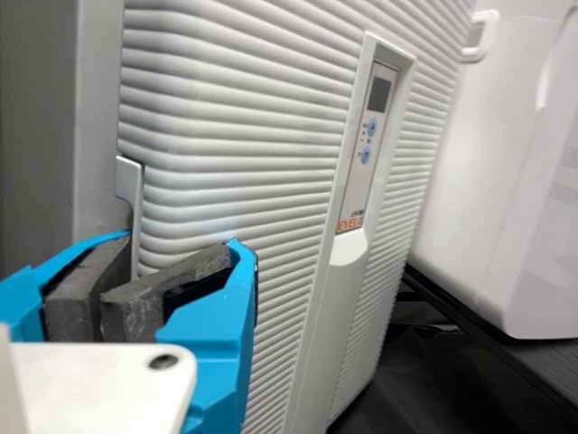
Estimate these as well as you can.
- I'm trying to tell which is farther from the camera, the spot at pixel x=416, y=379 or the spot at pixel x=498, y=269.
- the spot at pixel x=416, y=379
- I'm trying to tell which is farther from the camera, the spot at pixel x=366, y=410 or the spot at pixel x=565, y=212.
- the spot at pixel x=366, y=410
- I'm trying to tell which is farther from the camera, the spot at pixel x=114, y=16 or the spot at pixel x=433, y=419.
- the spot at pixel x=433, y=419
- Report the depth value at the spot at pixel x=386, y=414. A rough figure will do. Don't use digits.
- forty-five centimetres
